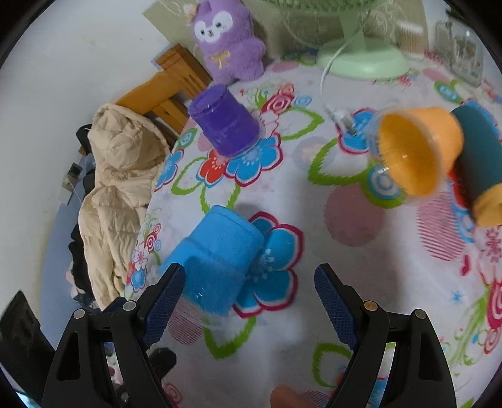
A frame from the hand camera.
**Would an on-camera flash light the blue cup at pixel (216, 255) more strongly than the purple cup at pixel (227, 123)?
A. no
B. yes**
B. yes

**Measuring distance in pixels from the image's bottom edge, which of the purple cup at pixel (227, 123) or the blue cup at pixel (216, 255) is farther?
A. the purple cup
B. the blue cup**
A. the purple cup

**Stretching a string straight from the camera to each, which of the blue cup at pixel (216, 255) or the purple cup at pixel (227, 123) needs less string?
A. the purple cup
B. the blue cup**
B. the blue cup

